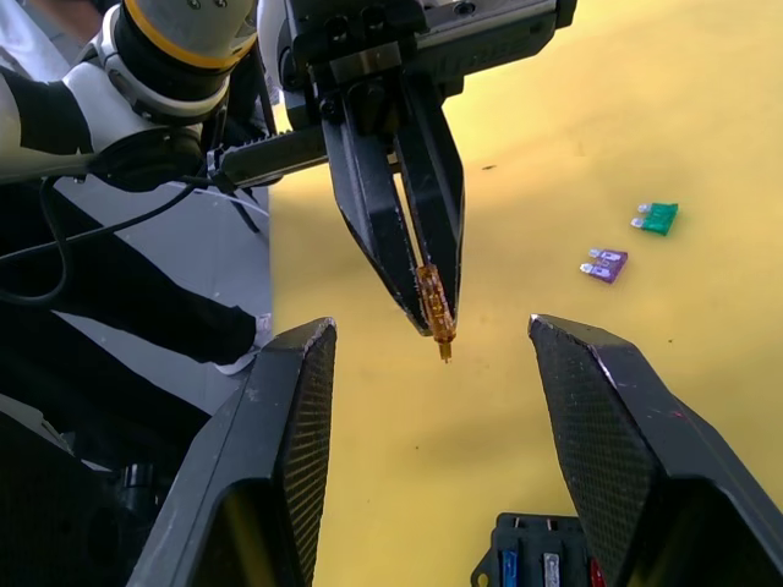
The distance of the green fuse at 657,218 from the purple fuse at 607,264 is about 3.8 centimetres.
The real-world width of the green fuse at 657,218 is close to 1.8 centimetres.
A grasp on the purple fuse at 607,264 requires a jaw opening of about 1.8 centimetres.
